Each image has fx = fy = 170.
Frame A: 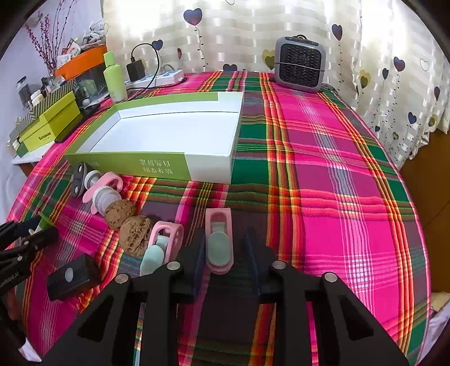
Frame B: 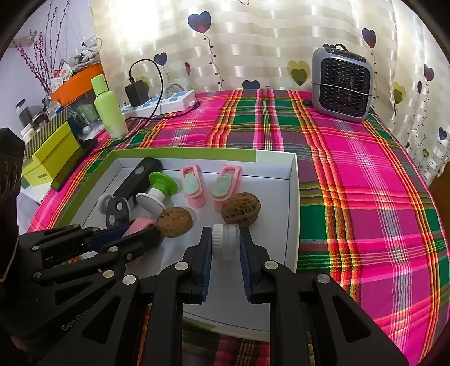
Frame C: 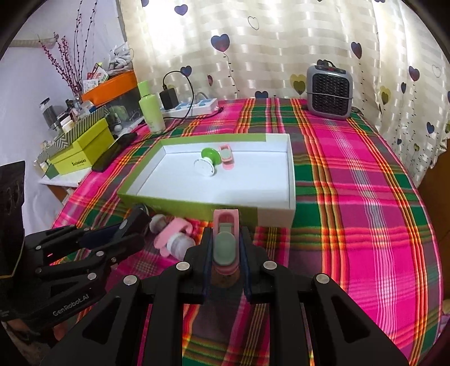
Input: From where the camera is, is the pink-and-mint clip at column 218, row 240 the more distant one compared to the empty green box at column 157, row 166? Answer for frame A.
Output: No
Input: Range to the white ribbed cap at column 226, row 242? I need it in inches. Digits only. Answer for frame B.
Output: 4.2
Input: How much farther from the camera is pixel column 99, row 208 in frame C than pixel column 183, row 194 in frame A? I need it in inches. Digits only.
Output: 4.3
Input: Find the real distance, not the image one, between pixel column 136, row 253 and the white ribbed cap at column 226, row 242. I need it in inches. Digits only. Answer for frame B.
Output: 2.6
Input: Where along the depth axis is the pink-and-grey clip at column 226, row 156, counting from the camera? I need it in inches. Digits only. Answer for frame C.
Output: 10.0
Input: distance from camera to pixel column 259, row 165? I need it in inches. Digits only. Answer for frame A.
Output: 6.8
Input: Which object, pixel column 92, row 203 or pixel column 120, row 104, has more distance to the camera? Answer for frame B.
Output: pixel column 120, row 104
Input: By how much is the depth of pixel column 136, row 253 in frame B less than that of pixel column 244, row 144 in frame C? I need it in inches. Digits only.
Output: 6.8
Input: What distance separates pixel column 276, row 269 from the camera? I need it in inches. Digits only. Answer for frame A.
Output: 2.9
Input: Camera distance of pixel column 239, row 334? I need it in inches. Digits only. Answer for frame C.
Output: 4.4
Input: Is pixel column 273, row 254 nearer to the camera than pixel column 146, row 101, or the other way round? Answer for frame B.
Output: pixel column 273, row 254
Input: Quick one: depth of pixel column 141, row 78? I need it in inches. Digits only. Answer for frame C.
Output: 20.4
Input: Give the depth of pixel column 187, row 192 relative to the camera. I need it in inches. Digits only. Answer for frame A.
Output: 6.1
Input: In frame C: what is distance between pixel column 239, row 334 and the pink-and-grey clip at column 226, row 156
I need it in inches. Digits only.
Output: 8.9
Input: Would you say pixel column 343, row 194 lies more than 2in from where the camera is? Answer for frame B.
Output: Yes
